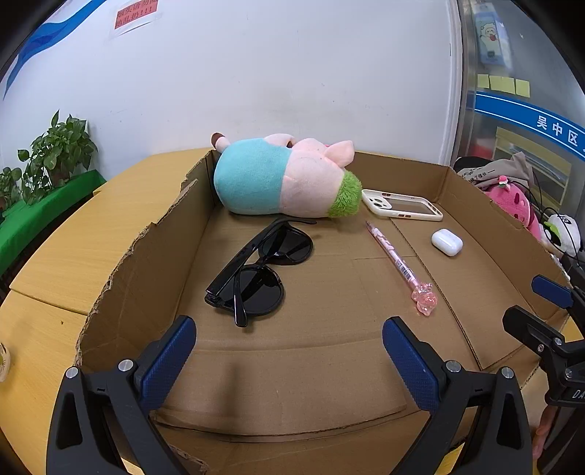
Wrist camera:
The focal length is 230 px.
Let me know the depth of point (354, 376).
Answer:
Point (354, 376) sits 13.3cm from the camera.
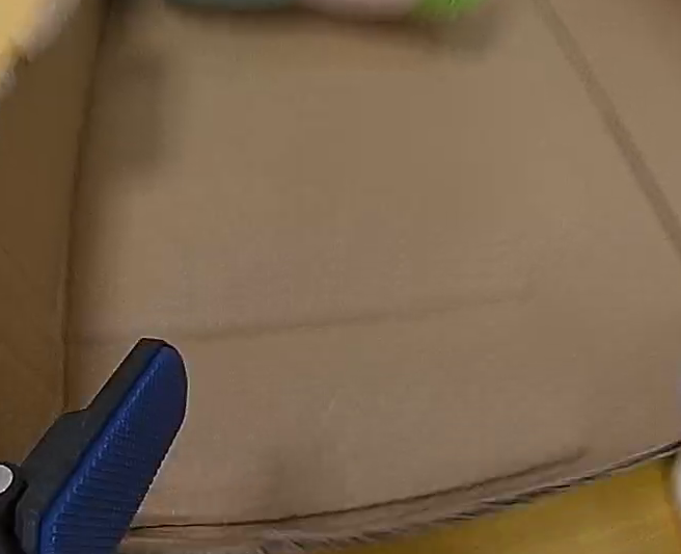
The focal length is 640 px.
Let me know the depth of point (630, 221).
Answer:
Point (630, 221) sits 26.0cm from the camera.
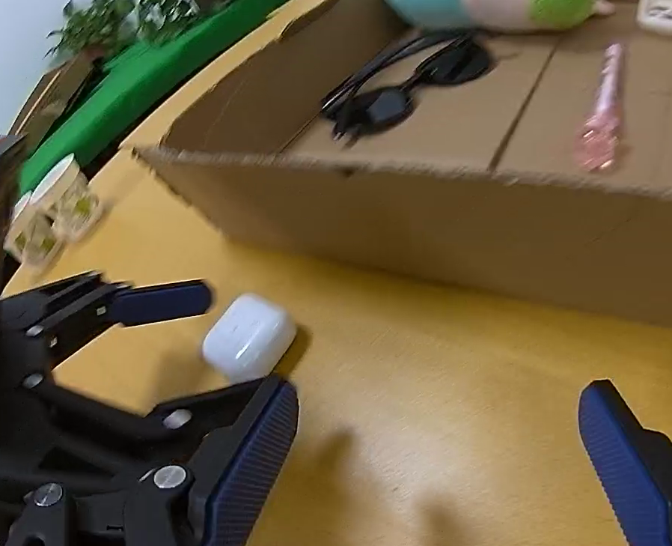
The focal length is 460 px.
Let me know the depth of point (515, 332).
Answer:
Point (515, 332) sits 17.6cm from the camera.
